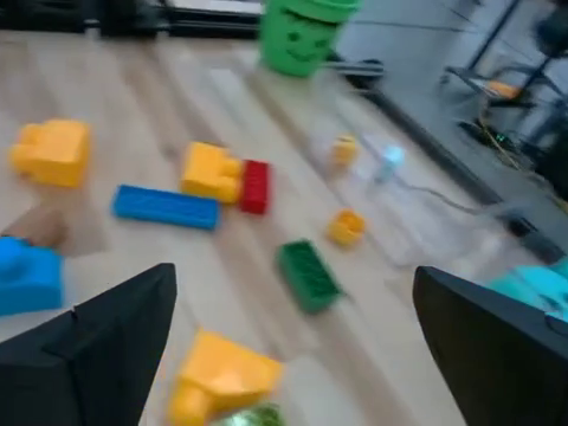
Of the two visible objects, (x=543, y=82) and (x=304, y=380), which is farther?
(x=543, y=82)

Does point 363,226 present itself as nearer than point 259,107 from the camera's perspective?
Yes

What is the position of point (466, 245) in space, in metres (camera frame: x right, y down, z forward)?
(0.225, 0.040, 0.487)

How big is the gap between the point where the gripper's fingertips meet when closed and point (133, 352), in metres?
0.049

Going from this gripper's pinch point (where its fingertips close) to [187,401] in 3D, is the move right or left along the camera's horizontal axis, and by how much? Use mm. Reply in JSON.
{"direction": "left", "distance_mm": 65}

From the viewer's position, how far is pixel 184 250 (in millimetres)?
349

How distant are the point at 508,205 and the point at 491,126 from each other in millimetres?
3127

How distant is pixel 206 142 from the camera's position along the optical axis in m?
0.469

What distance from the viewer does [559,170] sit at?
2835 mm

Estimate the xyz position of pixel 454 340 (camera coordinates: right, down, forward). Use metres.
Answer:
(0.039, 0.029, 0.089)

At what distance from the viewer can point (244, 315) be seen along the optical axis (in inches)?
12.70

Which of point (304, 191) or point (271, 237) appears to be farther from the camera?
point (304, 191)

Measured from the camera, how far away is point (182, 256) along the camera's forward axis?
344 mm

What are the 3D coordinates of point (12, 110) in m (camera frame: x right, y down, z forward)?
(-0.300, -0.113, 0.402)

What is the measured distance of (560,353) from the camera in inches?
2.50

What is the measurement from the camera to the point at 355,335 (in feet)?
1.131

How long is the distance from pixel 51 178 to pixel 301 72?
0.449m

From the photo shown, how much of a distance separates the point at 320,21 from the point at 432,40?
4385 millimetres

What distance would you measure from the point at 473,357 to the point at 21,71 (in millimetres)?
560

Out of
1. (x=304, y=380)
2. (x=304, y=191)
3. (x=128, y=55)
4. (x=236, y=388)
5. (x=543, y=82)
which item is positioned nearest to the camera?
(x=236, y=388)

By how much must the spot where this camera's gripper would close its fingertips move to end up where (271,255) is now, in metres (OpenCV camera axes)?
(-0.017, 0.023, 0.269)

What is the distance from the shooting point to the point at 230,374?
0.254 meters

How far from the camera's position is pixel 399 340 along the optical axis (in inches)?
14.05

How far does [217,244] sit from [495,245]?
1.191 ft

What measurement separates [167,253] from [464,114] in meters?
3.471

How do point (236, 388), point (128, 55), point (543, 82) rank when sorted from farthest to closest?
1. point (543, 82)
2. point (128, 55)
3. point (236, 388)

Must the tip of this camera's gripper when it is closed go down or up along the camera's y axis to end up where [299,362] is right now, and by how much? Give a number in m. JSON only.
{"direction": "down", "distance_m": 0.102}
